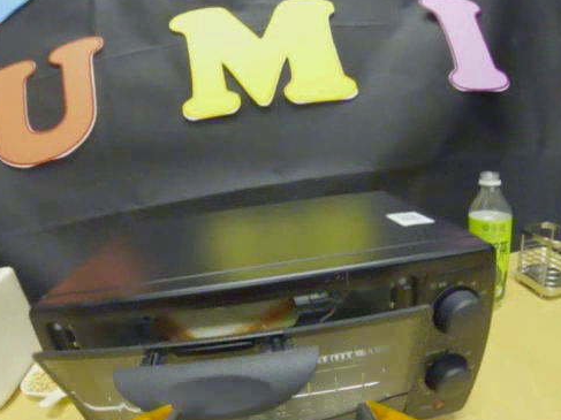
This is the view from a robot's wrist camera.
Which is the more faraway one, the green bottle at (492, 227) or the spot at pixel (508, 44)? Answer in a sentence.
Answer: That would be the spot at pixel (508, 44).
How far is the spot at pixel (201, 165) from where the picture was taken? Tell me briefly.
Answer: Approximately 79.0 cm.
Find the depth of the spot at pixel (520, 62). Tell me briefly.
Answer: Looks like 80.8 cm.
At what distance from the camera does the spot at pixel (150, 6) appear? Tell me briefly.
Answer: Looks like 76.8 cm.
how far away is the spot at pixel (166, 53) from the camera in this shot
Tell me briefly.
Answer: 77.6 cm, roughly.
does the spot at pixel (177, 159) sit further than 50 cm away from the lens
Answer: Yes
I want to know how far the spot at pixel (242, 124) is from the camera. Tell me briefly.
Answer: Around 79.2 cm.
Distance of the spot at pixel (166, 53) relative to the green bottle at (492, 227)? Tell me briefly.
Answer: About 76.4 cm, straight-line.
